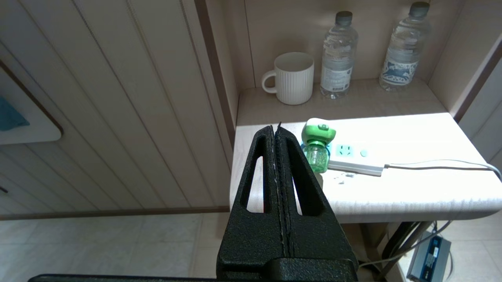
[request] the white mug located at <293, 64> how wide
[reply] approximately 11.4 centimetres
[request] Depth of the white mug located at <293, 64> from the viewer?
[reply] approximately 60.8 centimetres
